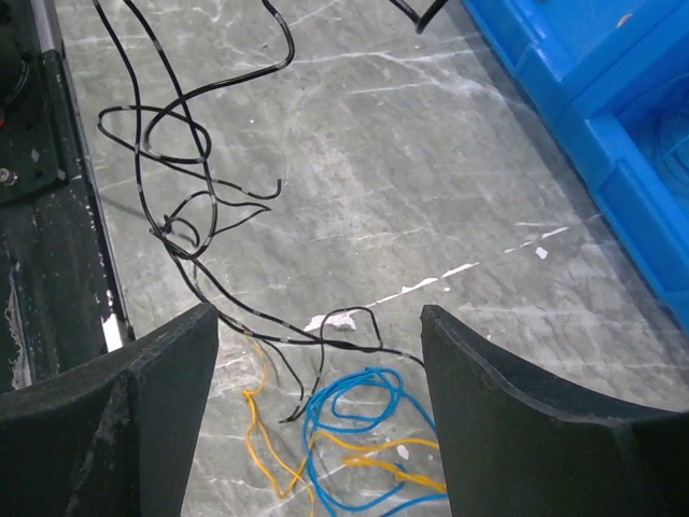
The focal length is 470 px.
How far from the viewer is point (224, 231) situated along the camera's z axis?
30.7cm

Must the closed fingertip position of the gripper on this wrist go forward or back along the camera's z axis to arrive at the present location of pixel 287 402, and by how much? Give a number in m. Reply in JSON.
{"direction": "forward", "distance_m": 0.127}

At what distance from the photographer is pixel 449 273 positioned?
0.286m

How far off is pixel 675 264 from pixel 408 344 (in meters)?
0.141

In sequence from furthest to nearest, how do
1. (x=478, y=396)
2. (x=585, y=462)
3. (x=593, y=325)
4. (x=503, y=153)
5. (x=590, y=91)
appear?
(x=503, y=153) → (x=593, y=325) → (x=590, y=91) → (x=478, y=396) → (x=585, y=462)

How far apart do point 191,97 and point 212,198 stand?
0.268 ft

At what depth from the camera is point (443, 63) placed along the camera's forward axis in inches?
12.61

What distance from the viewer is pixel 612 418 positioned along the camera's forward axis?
5.9cm

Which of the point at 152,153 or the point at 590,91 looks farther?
the point at 152,153

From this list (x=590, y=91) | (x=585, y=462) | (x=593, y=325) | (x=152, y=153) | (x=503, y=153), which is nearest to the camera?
(x=585, y=462)

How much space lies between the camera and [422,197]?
299mm

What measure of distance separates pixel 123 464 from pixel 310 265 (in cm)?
21.5

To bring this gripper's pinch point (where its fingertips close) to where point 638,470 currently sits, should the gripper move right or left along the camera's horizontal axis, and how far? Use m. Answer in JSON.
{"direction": "right", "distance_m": 0.039}

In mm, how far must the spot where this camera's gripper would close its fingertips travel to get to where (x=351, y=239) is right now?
151

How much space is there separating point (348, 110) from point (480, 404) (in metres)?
0.264

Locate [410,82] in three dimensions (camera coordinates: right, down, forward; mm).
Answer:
(45, -120, 319)

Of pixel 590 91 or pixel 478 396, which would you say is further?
pixel 590 91

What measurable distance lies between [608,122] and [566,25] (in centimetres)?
11.4

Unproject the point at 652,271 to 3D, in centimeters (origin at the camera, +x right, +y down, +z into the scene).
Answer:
(16.1, 0.7, 24.6)

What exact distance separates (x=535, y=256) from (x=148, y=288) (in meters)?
0.245

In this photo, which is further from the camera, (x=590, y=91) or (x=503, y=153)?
(x=503, y=153)

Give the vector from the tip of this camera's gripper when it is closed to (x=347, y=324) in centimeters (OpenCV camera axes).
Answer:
(1.0, 2.2, 13.4)

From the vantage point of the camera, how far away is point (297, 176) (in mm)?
311

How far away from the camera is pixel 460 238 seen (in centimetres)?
29.0

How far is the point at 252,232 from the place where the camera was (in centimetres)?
30.4

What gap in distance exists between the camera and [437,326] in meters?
0.126

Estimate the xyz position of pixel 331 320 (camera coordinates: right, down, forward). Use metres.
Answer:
(-0.008, 0.038, 0.286)
